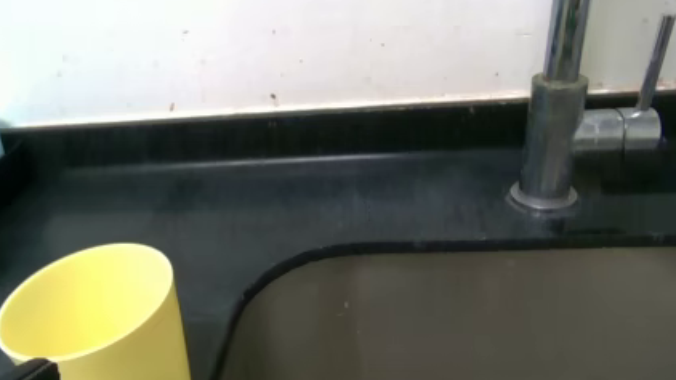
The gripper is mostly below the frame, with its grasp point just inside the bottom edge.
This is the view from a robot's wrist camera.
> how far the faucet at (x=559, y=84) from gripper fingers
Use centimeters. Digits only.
32.2
